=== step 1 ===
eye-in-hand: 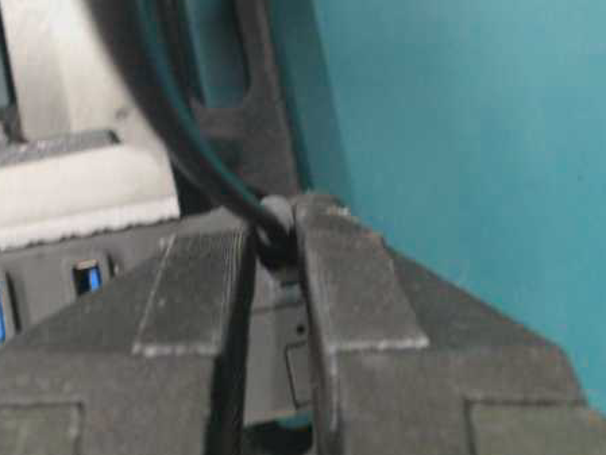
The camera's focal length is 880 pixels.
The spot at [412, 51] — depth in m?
About 0.246 meters
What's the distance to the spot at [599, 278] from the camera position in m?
About 0.244 meters
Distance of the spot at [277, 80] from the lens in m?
About 0.233 meters
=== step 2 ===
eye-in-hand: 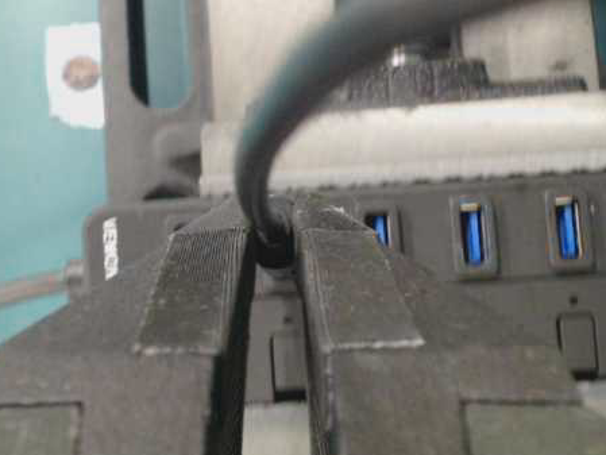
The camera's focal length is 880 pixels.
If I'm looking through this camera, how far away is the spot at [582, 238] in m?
About 0.191 meters
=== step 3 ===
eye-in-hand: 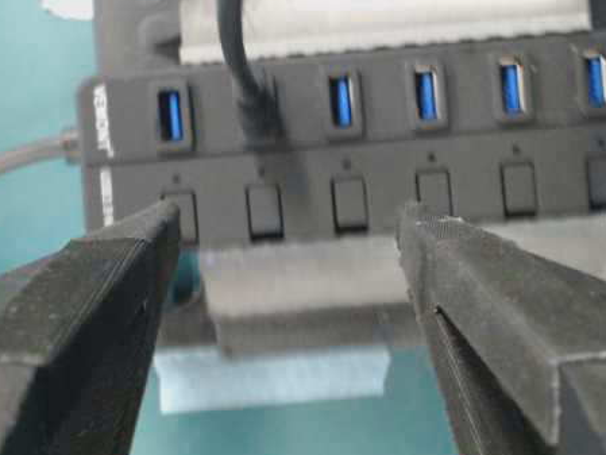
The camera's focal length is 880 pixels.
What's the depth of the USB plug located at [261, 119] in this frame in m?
About 0.202 meters
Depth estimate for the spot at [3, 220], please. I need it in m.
About 0.265 meters
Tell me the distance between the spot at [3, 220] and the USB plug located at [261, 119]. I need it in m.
About 0.106 meters
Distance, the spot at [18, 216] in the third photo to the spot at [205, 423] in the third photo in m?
About 0.085 meters
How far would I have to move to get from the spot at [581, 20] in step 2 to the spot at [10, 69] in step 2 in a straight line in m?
About 0.156 meters
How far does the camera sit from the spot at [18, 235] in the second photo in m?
About 0.244 meters
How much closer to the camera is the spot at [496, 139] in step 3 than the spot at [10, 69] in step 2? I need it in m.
0.036 meters
